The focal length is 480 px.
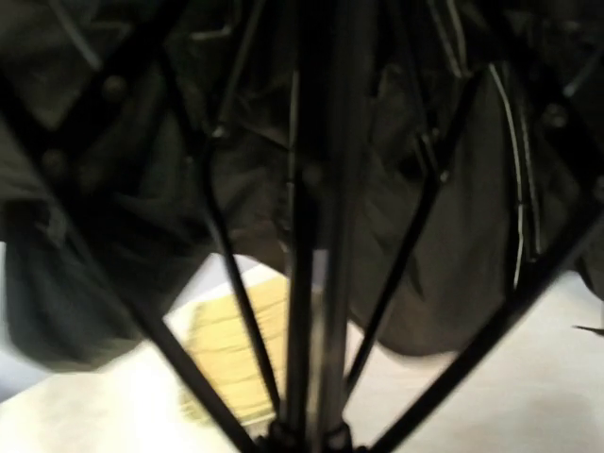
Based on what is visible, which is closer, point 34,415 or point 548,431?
point 548,431

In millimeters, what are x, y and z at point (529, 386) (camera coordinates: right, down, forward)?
(209, 143, 395)

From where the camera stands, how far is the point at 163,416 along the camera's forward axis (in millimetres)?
494

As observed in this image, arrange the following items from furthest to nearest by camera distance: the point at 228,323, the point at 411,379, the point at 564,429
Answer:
the point at 228,323 > the point at 411,379 > the point at 564,429

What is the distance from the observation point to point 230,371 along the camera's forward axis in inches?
20.13

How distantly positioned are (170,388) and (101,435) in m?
0.10

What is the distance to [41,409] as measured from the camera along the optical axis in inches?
21.83

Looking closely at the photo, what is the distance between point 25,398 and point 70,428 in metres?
0.12

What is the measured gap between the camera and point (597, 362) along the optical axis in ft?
1.27

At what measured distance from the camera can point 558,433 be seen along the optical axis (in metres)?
0.35

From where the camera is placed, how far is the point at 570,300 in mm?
457

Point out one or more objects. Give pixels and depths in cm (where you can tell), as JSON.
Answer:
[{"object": "shaft", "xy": [316, 311]}, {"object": "woven yellow tray", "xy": [236, 349], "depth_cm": 53.5}]

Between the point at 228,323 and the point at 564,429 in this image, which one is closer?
the point at 564,429

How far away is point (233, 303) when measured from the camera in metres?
0.59

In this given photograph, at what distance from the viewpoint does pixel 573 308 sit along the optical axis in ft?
1.47

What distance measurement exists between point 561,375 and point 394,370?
0.16 metres

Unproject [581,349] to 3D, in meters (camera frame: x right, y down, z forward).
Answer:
(0.267, 0.115, 0.405)

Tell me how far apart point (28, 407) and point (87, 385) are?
92mm
